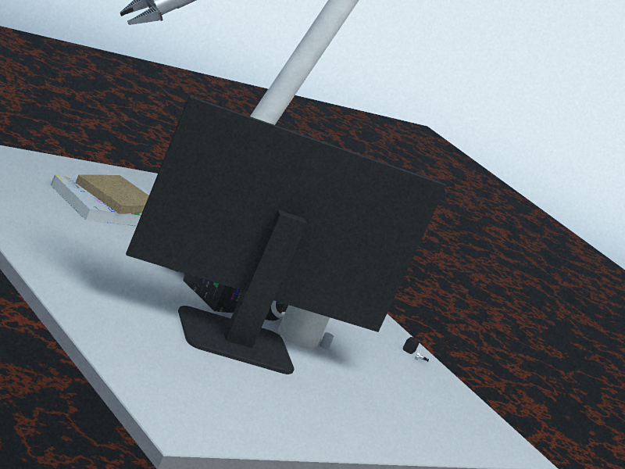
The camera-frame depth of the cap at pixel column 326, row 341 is 3.1 m.
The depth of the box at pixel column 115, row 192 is 3.3 m.
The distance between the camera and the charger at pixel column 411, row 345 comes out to 3.3 m.
